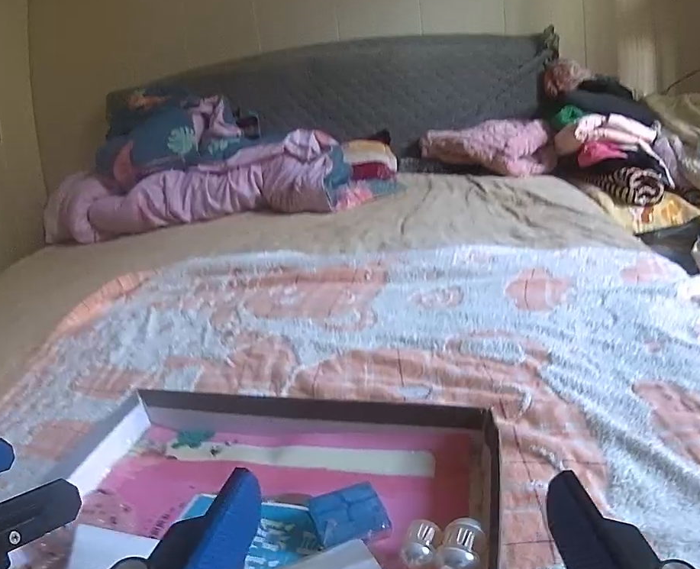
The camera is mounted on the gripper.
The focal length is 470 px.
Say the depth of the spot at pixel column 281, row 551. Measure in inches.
Maybe 9.6 inches.
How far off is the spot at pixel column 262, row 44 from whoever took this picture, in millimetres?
Somewhere near 2122 millimetres.
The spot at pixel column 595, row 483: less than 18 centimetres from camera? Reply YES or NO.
NO.
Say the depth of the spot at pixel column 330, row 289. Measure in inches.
26.0 inches or so.
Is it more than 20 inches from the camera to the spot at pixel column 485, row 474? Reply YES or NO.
NO.
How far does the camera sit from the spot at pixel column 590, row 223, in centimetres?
88.7 centimetres or so.
